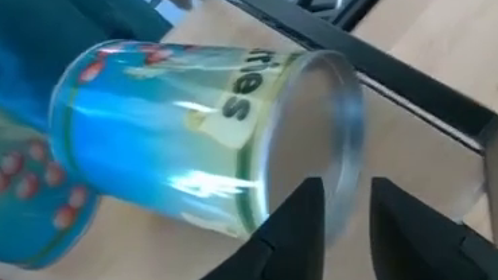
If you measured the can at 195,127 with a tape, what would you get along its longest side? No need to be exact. Somewhere around 10 centimeters.
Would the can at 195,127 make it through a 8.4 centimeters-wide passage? Yes.
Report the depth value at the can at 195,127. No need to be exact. 12 centimeters or so.
